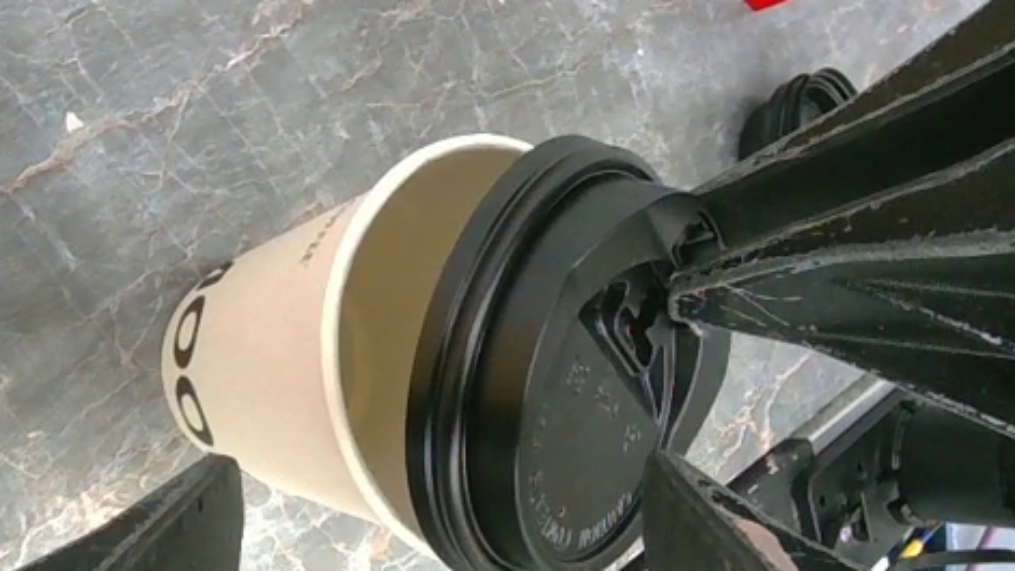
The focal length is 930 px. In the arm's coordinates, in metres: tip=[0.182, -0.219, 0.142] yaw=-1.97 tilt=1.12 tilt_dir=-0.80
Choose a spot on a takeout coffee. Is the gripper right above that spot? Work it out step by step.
Takeout coffee: at (279, 350)
Spot straight below the gripper: (390, 475)
Offset right in the image ≈ -0.003 m
Offset up in the image ≈ 0.024 m
Image right, in the arm's axes = (cos(yaw), sin(yaw)) = (cos(-1.97), sin(-1.97)) = (-0.389, -0.921)
Image up, in the arm's axes = (-sin(yaw), cos(yaw)) = (0.921, -0.389)
Move = offset right * image right + offset up * image up = -0.003 * (-0.389, -0.921) + 0.024 * (0.921, -0.389) = (0.023, -0.007) m
Goal = tip + move = (0.182, -0.219) + (0.023, -0.007) = (0.205, -0.226) m
Length of the move = sqrt(0.023^2 + (-0.007)^2) = 0.024 m
Lined up (within 0.02 m)? 0.024 >= 0.02, so no
